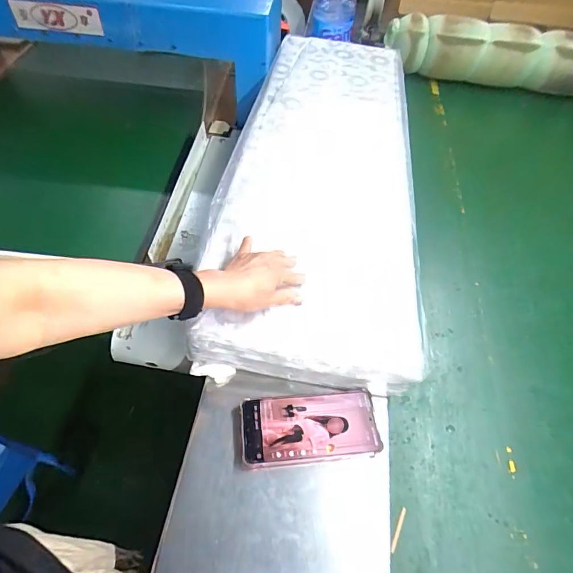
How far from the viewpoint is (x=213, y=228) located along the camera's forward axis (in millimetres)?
610

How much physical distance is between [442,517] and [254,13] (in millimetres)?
953

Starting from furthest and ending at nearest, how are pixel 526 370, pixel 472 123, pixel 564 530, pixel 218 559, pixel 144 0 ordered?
pixel 472 123 > pixel 144 0 > pixel 526 370 > pixel 564 530 > pixel 218 559

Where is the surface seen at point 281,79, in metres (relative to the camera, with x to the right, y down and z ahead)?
(-0.012, -0.462, 0.913)

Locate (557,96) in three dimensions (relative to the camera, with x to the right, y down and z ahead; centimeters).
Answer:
(84.5, -59.1, 127.8)

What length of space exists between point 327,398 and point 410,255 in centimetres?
25.8

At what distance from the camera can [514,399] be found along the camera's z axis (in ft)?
1.891

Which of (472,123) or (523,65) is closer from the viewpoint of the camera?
(523,65)

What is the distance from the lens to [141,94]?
1083 millimetres

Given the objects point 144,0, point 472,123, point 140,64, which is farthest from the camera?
point 472,123

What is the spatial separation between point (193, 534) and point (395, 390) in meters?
0.284

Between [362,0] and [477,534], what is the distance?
3.885 ft

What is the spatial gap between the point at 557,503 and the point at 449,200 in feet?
1.827

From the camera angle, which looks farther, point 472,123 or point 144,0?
point 472,123

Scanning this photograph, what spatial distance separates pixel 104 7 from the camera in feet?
2.919

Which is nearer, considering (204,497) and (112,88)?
(204,497)

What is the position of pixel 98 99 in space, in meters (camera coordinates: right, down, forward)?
(-0.503, -0.500, 1.097)

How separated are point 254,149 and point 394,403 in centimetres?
48.9

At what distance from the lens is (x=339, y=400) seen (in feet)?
1.672

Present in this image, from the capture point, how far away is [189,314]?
43.8 centimetres

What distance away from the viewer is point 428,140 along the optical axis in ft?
4.096

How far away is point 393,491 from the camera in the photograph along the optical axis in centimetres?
48.8

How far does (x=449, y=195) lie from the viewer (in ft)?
2.772
